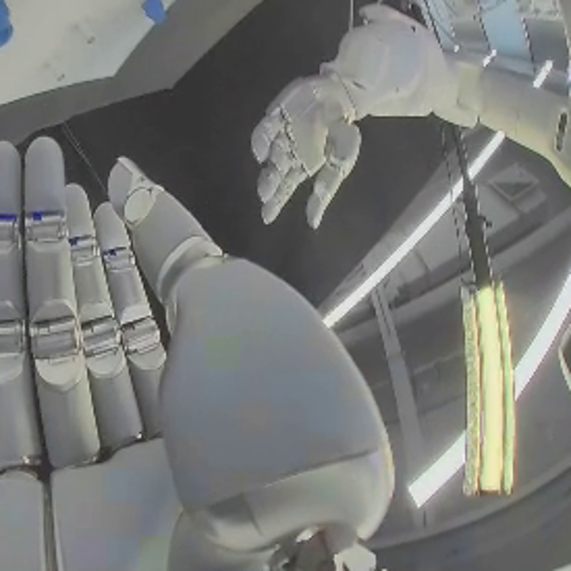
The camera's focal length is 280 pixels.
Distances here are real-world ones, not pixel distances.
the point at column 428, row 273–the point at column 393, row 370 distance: 1.3 meters.
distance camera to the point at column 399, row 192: 1.5 meters.
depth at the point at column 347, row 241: 1.4 meters.
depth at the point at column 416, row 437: 2.2 meters.
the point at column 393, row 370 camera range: 2.6 meters.
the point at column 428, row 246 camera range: 3.2 meters.
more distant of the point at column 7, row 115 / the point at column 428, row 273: The point at column 428, row 273.
